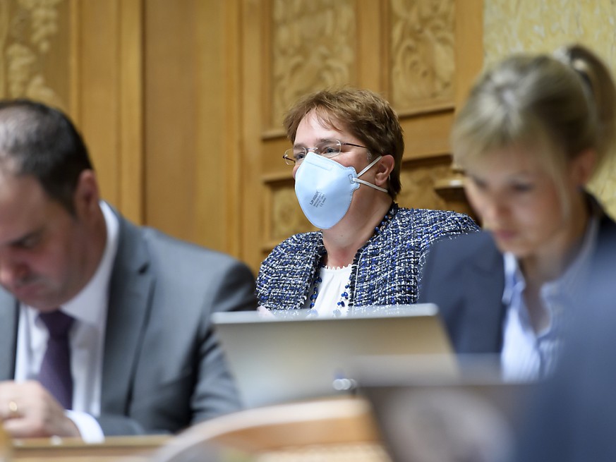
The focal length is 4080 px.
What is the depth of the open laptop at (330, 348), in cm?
597.8
